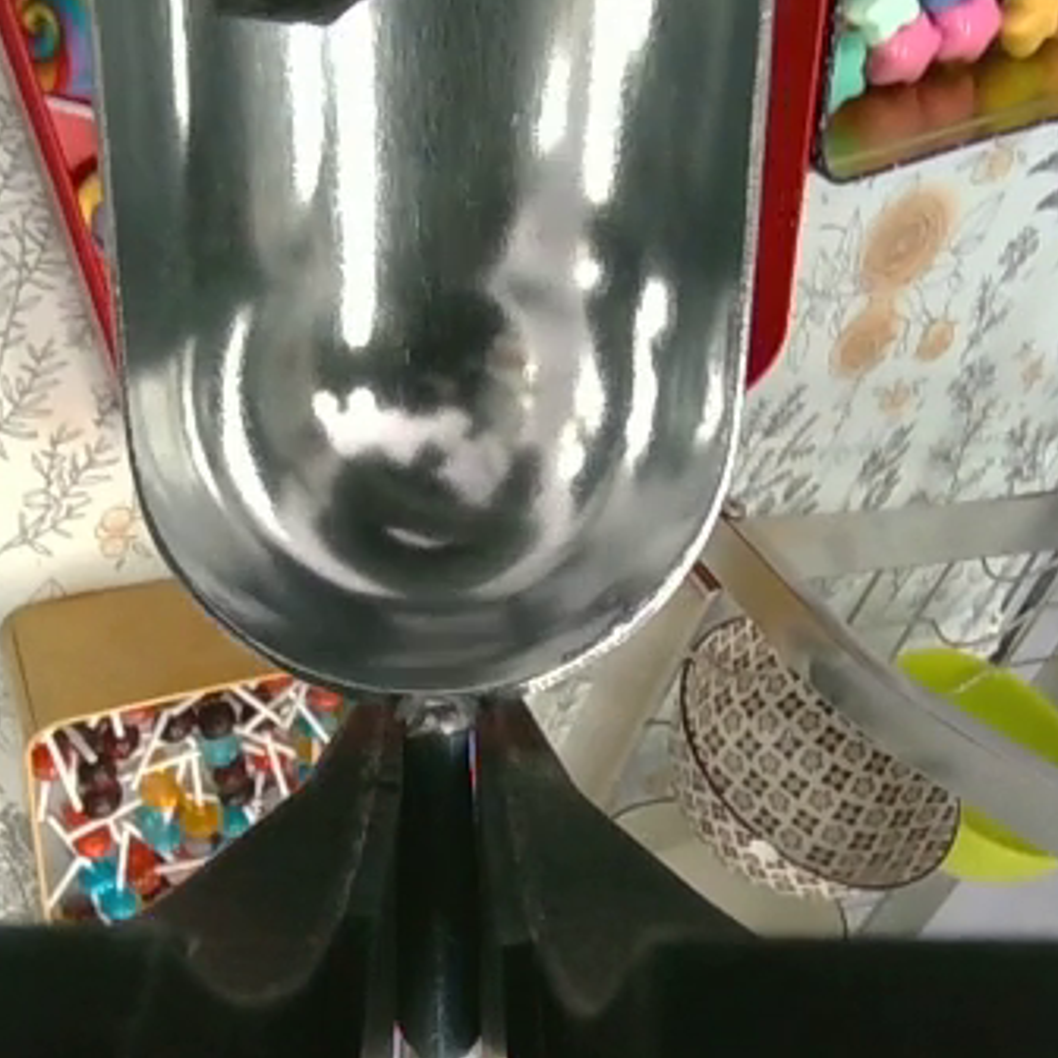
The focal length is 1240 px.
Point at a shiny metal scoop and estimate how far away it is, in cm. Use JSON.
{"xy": [369, 401], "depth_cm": 11.5}
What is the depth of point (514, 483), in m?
0.108
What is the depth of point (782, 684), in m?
0.508
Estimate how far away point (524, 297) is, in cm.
10.6
